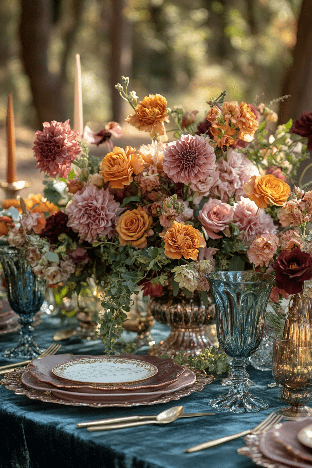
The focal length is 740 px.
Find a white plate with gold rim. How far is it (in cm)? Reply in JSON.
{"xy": [105, 371], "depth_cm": 113.0}
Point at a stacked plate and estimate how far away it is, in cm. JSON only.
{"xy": [106, 380], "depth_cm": 108.6}
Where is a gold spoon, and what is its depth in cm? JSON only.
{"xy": [159, 420], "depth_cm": 99.8}
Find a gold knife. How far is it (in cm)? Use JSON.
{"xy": [134, 418], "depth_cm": 99.5}
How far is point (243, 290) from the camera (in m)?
1.049
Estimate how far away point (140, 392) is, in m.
1.047
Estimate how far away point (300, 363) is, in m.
1.014
